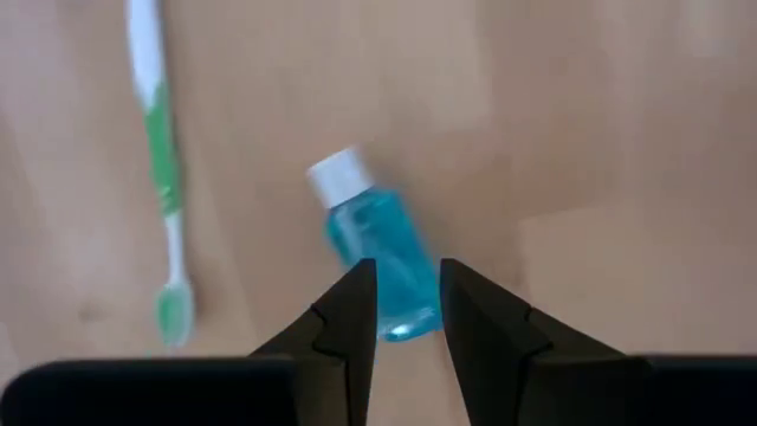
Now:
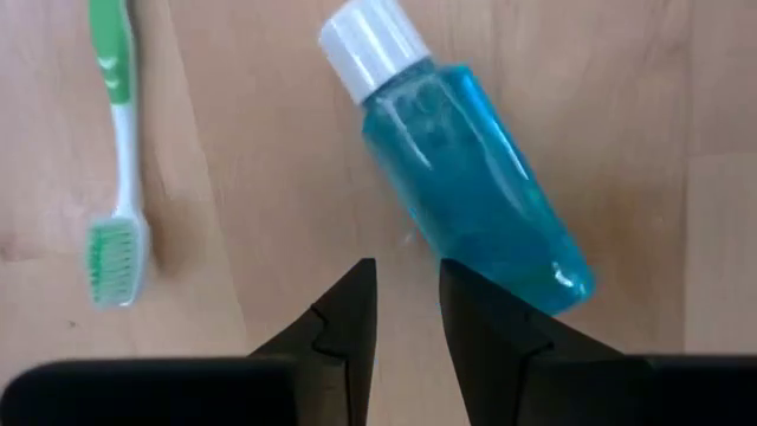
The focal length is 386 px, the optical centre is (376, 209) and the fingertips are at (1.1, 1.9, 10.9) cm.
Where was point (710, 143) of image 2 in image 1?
[530, 211]
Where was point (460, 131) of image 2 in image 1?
[385, 227]
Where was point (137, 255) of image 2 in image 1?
[187, 308]
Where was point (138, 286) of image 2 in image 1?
[189, 331]
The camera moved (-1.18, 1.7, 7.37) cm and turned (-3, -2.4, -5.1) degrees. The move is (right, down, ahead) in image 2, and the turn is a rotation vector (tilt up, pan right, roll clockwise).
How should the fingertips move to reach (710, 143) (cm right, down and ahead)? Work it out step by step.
Same point in image 1: (530, 211)
Lens distortion: small
With the camera's turn undone = (530, 211) rotated by (3, 2.4, 5.1) degrees = (549, 205)
Parallax in x = 549 − 710 = -161 px
Pixels from centre = 549 − 376 = 173 px
Depth = (focal length × move right − pixels from centre × move ahead) / parallax = (386 × (-1.18) − 173 × 7.37) / (-161) = (-455.48 − 1275.01) / (-161) = -1730.49 / (-161) = 10.7 cm
Right of the camera = (x − centre x) × depth / focal length = (710 − 376) × 10.7 / 386 = 9.3 cm
Down from the camera = (y − centre y) × depth / focal length = (143 − 209) × 10.7 / 386 = -1.8 cm
From the fingertips = (right, down, depth) − fingertips = (9.3, -1.8, 10.7) − (1.1, 1.9, 10.9) = (8.2, -3.7, -0.2) cm
Between the fingers? no
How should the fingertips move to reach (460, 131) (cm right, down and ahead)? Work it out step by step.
Same point in image 1: (385, 227)
Lens distortion: small
With the camera's turn undone = (385, 227) rotated by (3, 2.4, 5.1) degrees = (400, 208)
Parallax in y = 208 − 131 = 77 px
Pixels from centre = 208 − 209 = -1 px
Depth = (focal length × move down − pixels from centre × move ahead) / parallax = (386 × 1.7 − (-1) × 7.37) / 77 = (656.2 − (-7.37)) / 77 = 663.57 / 77 = 8.6 cm
Right of the camera = (x − centre x) × depth / focal length = (460 − 376) × 8.6 / 386 = 1.9 cm
Down from the camera = (y − centre y) × depth / focal length = (131 − 209) × 8.6 / 386 = -1.7 cm
From the fingertips = (right, down, depth) − fingertips = (1.9, -1.7, 8.6) − (1.1, 1.9, 10.9) = (0.8, -3.6, -2.3) cm
Between the fingers? no
